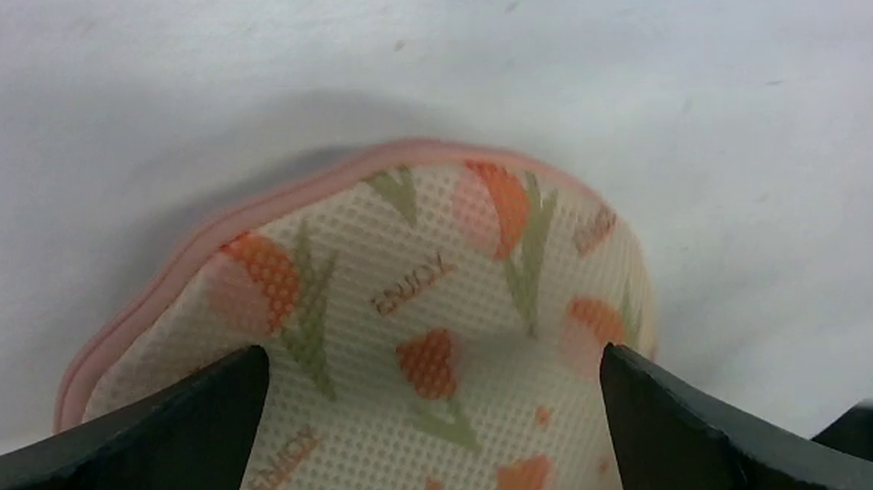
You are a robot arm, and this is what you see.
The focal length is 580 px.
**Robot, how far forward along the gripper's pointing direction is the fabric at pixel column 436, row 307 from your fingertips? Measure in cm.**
1.8 cm.

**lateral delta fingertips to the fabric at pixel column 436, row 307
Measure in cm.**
0.2 cm to the left.

